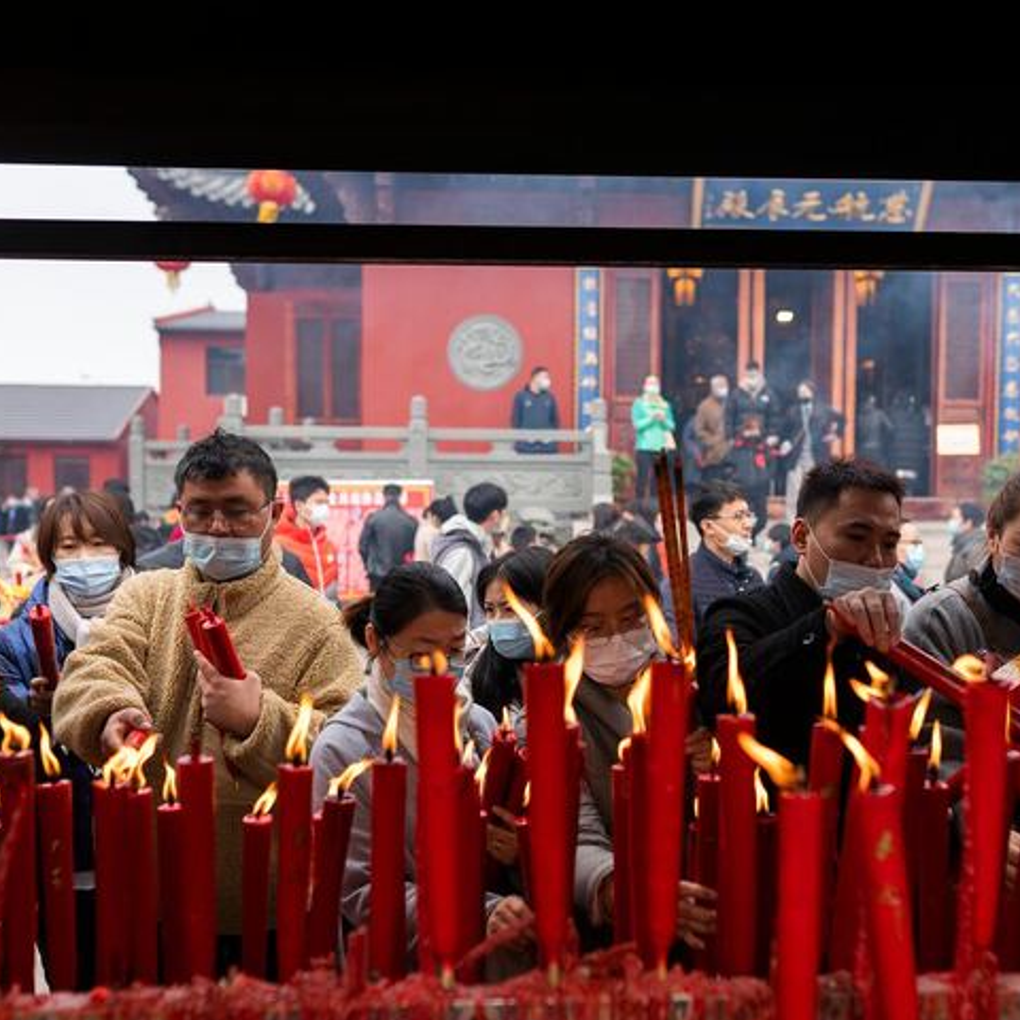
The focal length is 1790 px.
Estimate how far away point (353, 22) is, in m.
2.072
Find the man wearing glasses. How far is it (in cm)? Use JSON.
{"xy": [190, 683], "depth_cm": 297.8}
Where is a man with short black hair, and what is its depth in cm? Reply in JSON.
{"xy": [812, 608], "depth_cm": 292.2}
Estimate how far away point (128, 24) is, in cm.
207.2
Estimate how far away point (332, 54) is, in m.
2.082
